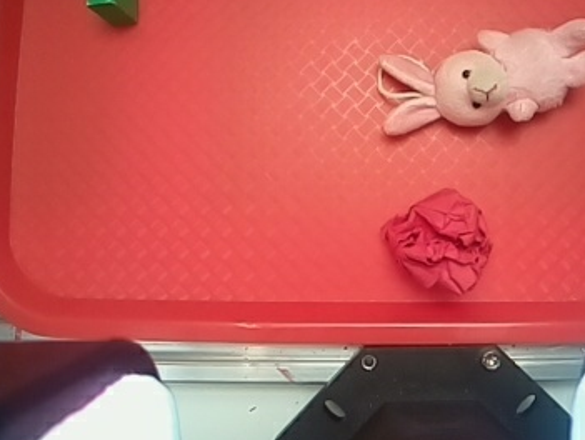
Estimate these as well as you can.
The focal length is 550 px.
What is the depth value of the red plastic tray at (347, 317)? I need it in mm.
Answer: 278 millimeters.
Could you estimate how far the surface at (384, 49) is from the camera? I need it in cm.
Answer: 28.4 centimeters.
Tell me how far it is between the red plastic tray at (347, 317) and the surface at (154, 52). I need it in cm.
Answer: 17.7 centimeters.
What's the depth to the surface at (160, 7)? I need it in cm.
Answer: 30.4 centimeters.
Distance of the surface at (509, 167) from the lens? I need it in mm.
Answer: 274 millimeters.
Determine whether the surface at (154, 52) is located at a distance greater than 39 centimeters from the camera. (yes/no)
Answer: No.
